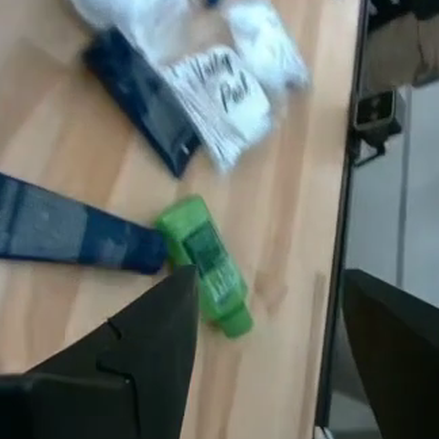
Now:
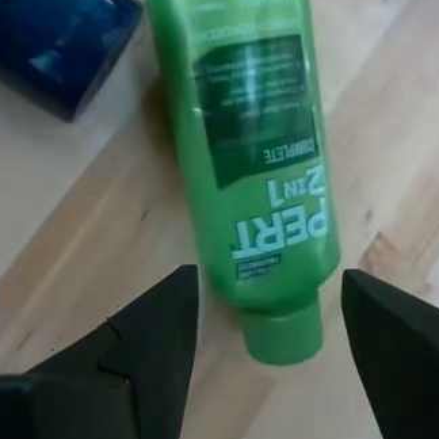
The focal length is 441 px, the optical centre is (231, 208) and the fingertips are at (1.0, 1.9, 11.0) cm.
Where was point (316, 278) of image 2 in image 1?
[240, 299]
